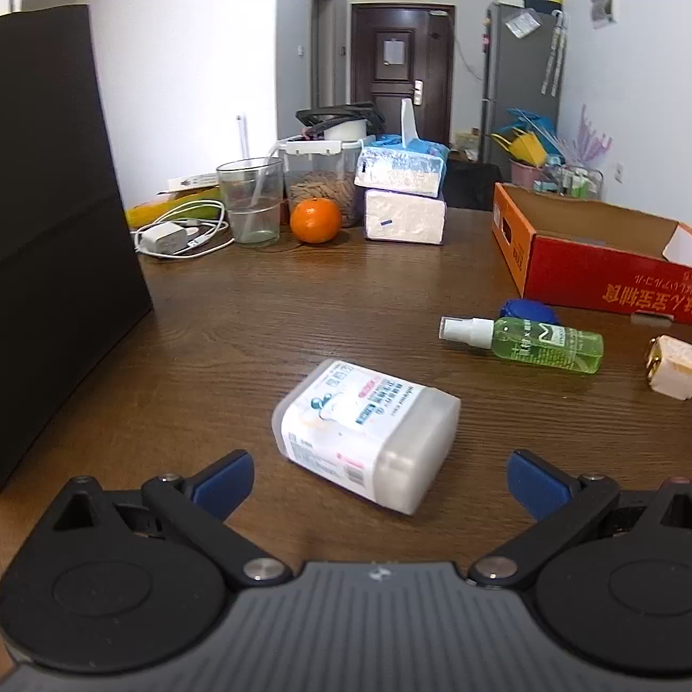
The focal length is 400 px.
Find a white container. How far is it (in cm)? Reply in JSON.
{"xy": [376, 433], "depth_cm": 18.4}
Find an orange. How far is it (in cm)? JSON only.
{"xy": [317, 220], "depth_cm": 45.7}
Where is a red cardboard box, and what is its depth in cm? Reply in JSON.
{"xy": [574, 253], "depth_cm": 33.5}
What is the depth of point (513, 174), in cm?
259.4
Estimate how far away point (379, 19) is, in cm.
330.3
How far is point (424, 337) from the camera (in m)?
0.32
